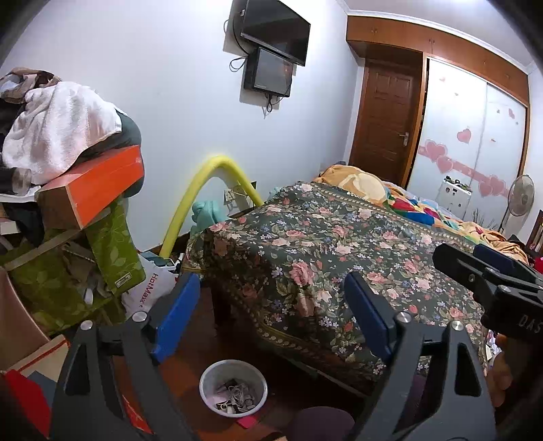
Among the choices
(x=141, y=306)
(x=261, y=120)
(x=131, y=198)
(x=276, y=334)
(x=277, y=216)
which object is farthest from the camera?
(x=261, y=120)

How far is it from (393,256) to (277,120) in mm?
1318

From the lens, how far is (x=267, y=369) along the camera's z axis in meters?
0.646

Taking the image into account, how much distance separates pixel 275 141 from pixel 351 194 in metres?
0.931

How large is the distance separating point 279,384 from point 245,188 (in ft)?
3.872

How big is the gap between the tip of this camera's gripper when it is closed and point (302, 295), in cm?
33.5

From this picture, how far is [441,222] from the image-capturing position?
671mm

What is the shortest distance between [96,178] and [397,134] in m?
3.214

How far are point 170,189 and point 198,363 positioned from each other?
854 millimetres

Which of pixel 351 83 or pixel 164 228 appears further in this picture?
pixel 351 83

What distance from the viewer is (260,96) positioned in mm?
1251

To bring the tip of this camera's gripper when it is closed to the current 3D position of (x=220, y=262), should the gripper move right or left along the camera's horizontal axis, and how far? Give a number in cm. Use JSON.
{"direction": "left", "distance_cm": 14.1}

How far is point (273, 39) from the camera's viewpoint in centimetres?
96.9

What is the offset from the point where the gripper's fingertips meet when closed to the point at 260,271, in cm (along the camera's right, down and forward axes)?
(-2.6, 9.0, 35.1)

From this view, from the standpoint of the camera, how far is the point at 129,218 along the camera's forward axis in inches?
34.18

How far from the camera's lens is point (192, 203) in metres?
1.149

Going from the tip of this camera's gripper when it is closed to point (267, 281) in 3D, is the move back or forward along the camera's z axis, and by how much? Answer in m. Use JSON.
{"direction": "forward", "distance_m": 0.332}

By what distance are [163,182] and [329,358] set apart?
104.1 centimetres

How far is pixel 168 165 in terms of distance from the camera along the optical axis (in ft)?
3.132

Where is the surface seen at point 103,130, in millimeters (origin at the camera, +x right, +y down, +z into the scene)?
(-419, -220, 356)

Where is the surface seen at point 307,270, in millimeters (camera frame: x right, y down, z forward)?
(80, 116, 458)

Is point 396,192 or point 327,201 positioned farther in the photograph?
point 396,192

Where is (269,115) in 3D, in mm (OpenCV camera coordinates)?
(-20, -755, 1400)

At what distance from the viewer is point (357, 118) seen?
270.2cm

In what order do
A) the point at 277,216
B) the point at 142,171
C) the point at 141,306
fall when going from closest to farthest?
the point at 142,171 → the point at 277,216 → the point at 141,306

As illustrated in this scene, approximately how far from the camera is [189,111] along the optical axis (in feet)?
3.026

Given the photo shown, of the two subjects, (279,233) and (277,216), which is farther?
(277,216)
